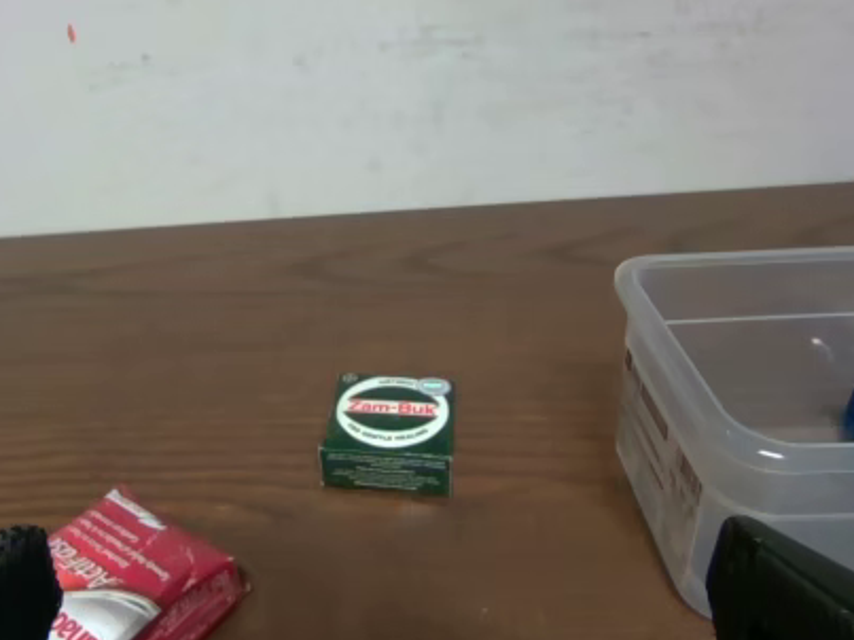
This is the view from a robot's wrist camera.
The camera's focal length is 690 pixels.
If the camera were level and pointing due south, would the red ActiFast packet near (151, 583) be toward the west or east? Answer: east
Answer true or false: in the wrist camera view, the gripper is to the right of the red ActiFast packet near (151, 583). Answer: true
